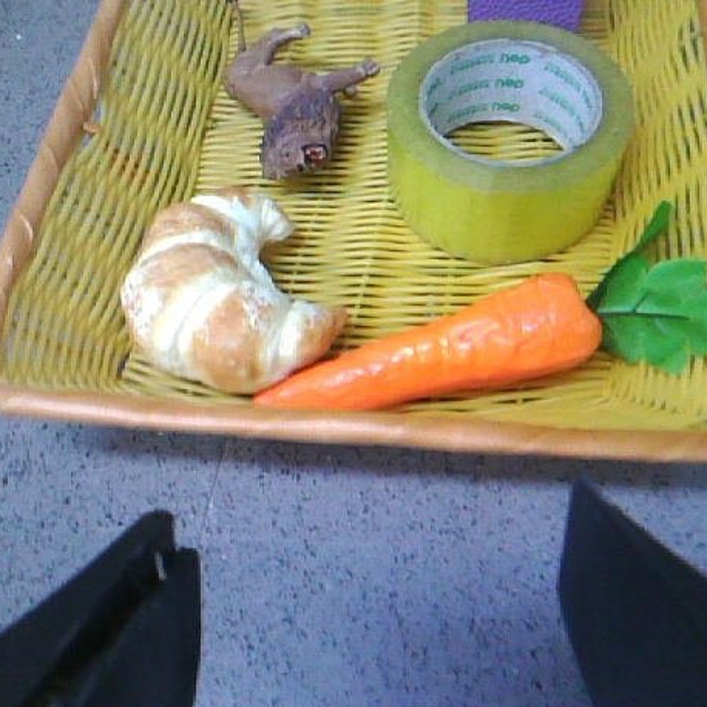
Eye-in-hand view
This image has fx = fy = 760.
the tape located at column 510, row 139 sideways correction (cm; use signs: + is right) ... 7.4
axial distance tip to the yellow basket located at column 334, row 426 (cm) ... 13.3
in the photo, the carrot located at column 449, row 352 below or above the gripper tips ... above
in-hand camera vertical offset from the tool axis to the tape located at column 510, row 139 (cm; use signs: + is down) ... -3.5
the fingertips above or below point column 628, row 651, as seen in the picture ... above
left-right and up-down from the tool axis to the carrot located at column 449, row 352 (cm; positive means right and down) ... 3.1, 3.5
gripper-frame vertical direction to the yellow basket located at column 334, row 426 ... down
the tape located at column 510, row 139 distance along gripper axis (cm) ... 31.6
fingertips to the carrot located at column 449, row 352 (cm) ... 18.9
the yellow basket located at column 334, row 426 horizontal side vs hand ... left
